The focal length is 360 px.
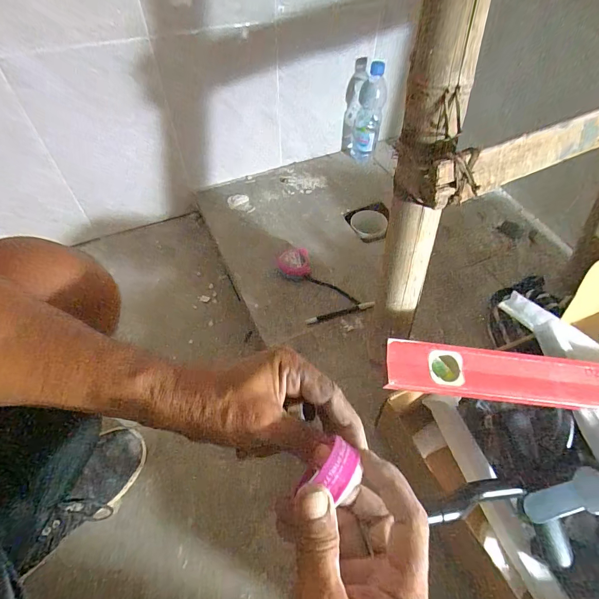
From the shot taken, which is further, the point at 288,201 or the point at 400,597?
the point at 288,201

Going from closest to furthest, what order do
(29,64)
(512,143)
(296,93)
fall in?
(512,143), (29,64), (296,93)

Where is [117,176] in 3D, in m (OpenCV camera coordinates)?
(-0.417, -0.282, 0.820)

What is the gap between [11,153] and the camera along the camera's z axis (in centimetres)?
69.5

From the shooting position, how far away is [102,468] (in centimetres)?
56.5

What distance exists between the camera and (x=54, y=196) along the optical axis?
2.579ft

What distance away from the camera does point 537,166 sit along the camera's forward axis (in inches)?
17.13

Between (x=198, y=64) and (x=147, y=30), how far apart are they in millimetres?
114

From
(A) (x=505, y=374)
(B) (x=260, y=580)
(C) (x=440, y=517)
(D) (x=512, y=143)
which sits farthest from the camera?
(B) (x=260, y=580)

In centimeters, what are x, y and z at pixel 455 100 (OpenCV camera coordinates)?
(17.0, -21.6, 38.9)

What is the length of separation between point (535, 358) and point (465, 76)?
35.0cm

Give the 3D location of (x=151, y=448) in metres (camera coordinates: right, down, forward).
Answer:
(-0.254, 0.256, 0.612)

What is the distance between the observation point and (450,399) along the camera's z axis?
521mm

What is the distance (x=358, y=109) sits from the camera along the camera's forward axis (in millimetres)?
942

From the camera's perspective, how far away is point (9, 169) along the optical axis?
71.0 cm

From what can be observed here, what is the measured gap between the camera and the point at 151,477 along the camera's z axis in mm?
596

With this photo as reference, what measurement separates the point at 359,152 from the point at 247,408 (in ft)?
2.97

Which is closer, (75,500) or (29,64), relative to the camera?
(75,500)

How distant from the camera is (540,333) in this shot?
0.53 metres

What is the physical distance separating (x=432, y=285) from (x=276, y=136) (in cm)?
55.8

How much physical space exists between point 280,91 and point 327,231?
0.33 metres

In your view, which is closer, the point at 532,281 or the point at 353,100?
the point at 532,281

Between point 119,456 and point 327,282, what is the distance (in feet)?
1.57
